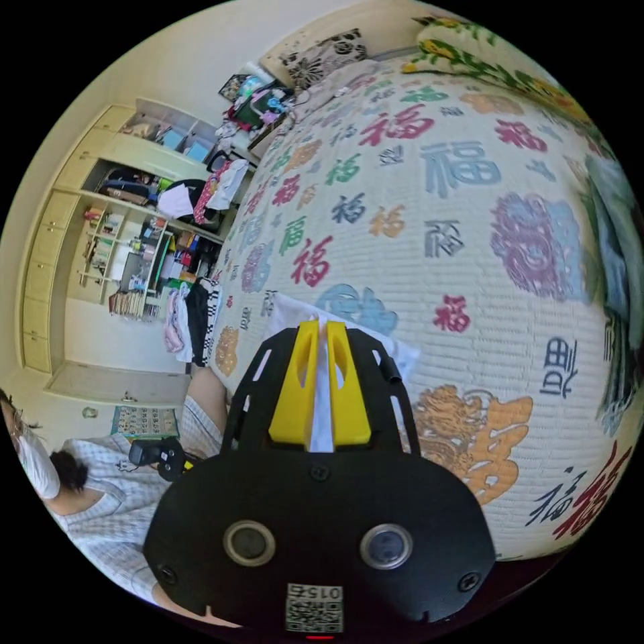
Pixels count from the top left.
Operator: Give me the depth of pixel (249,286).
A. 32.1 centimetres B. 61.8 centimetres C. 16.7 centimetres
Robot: B.
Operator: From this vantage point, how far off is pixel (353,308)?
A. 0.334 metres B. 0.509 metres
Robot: A.
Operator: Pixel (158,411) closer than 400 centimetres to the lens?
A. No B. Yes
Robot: B.
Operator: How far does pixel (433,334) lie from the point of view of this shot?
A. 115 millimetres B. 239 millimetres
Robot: B.
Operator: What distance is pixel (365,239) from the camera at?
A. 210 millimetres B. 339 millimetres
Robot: B.
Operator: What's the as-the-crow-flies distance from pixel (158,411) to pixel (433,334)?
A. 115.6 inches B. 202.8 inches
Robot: A.
